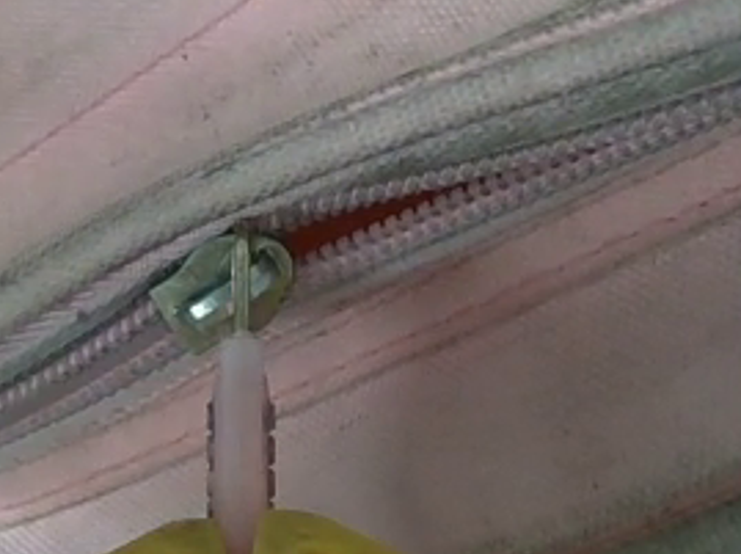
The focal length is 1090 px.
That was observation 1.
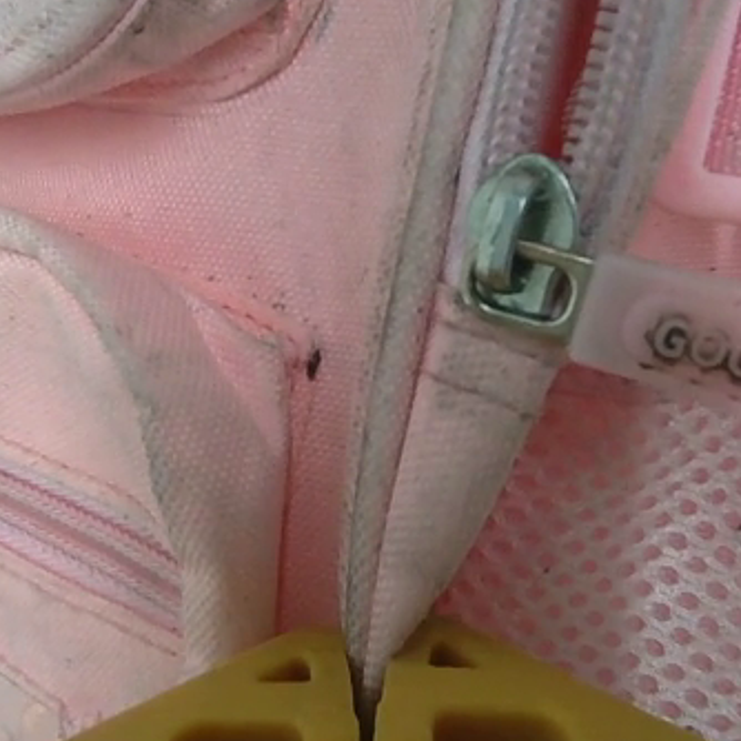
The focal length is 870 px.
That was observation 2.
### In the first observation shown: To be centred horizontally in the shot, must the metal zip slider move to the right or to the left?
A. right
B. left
A

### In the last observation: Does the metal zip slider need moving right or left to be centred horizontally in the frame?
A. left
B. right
A

